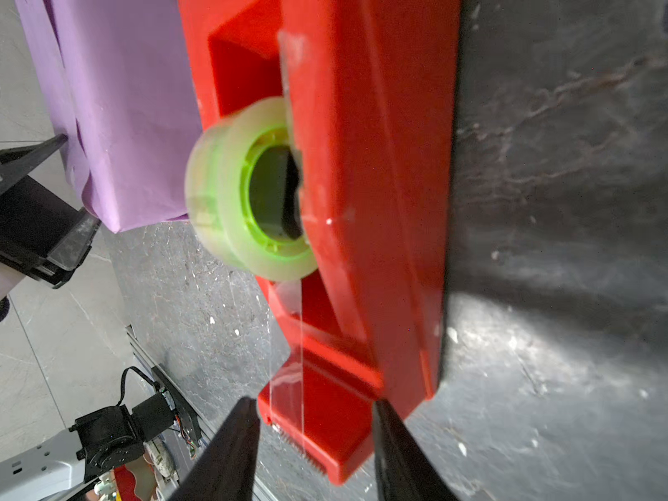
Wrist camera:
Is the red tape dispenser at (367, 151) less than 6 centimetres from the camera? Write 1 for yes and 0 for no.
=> 0
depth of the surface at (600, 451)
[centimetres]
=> 10.4
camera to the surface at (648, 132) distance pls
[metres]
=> 0.078
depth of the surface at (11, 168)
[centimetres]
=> 18.5
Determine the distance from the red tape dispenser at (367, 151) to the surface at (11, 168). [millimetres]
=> 267
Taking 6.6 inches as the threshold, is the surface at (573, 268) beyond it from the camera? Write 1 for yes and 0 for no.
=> 0
